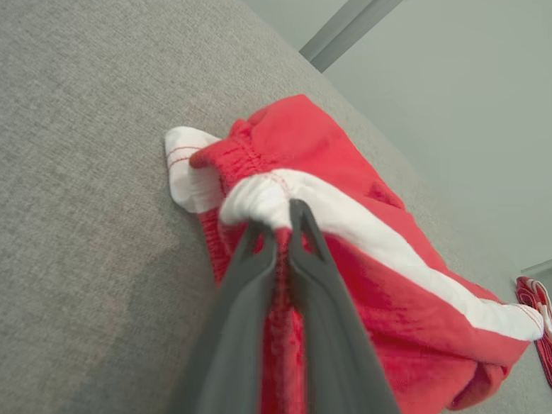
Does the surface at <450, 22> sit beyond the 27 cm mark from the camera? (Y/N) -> Y.
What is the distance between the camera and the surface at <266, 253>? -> 8.2 cm.
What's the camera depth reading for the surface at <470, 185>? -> 89.0 cm.
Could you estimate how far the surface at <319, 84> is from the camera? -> 33.7 cm.
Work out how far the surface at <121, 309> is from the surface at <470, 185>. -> 95.6 cm.
